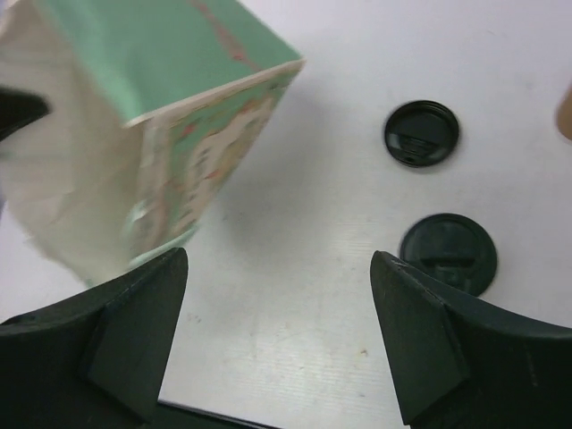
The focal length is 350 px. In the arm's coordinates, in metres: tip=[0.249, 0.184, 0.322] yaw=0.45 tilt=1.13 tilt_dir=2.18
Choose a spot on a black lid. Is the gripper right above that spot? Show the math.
Black lid: at (448, 246)
Where the gripper would land: (359, 285)
Gap right in the picture ≈ 0.096 m
Gap up in the picture ≈ 0.033 m
Picture right, in the arm's axes = (cos(yaw), sin(yaw)) = (cos(0.45), sin(0.45)) = (0.900, 0.435)
Picture up, in the arm's axes = (-sin(yaw), cos(yaw)) = (-0.435, 0.900)
Move = gap right × picture right + gap up × picture up = 0.096 × (0.900, 0.435) + 0.033 × (-0.435, 0.900) = (0.072, 0.071) m
New position = tip + move = (0.249, 0.184) + (0.072, 0.071) = (0.321, 0.255) m
Length of the move = √(0.072² + 0.071²) = 0.101 m
Lined up (within 0.02 m)? 0.101 ≥ 0.02, so no
